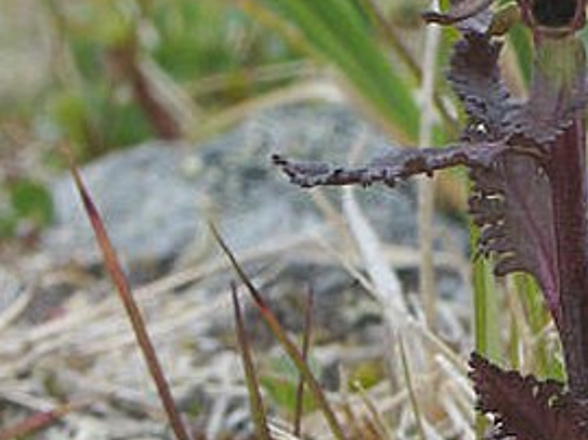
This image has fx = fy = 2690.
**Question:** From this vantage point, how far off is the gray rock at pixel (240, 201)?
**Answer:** 0.371m

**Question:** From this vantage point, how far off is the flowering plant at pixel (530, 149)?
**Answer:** 0.201m

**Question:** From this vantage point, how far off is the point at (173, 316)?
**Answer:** 0.344m

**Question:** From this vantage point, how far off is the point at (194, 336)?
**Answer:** 0.338m

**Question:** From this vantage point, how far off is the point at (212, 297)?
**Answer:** 0.346m

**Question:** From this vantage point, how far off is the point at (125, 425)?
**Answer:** 0.323m

